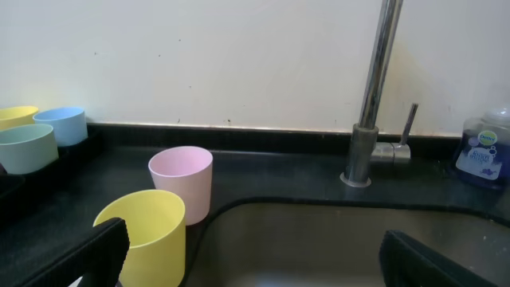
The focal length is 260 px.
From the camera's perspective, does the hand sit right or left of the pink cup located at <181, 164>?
right
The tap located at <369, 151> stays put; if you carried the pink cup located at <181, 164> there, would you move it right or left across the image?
right
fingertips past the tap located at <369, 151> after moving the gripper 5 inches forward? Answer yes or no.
No.
